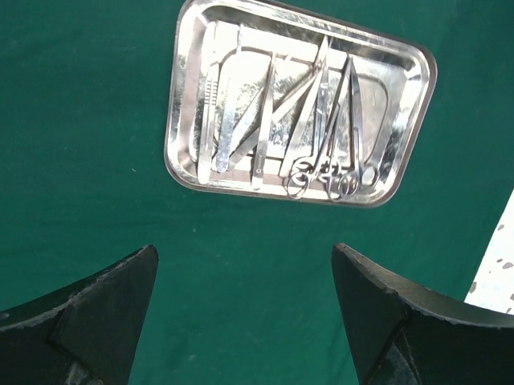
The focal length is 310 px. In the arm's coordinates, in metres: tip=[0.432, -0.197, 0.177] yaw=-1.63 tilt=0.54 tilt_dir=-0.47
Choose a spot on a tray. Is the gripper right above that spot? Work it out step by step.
Tray: pixel (229, 40)
Where the gripper would land: (213, 165)
Gap right in the image ~ 0.018 m
Gap up in the image ~ 0.105 m
Image right, in the arm's axes = (cos(yaw), sin(yaw)) = (cos(-1.63), sin(-1.63)) = (-0.059, -0.998)
Image up, in the arm's axes = (-sin(yaw), cos(yaw)) = (0.998, -0.059)
Move = gap right * image right + gap up * image up = 0.018 * (-0.059, -0.998) + 0.105 * (0.998, -0.059) = (0.104, -0.024) m
Goal = tip + move = (0.432, -0.197) + (0.104, -0.024) = (0.536, -0.221) m
Distance to move = sqrt(0.104**2 + (-0.024)**2) = 0.107 m
Lined up (within 0.02 m)? 0.107 >= 0.02, so no
